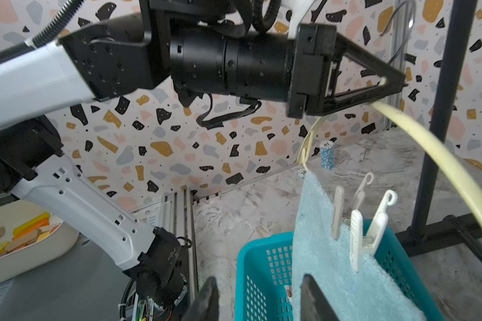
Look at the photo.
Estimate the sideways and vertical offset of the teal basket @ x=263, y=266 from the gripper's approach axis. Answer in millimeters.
Shift 4 mm right and 282 mm down.
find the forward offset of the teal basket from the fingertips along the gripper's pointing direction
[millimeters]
241 mm from the fingertips.
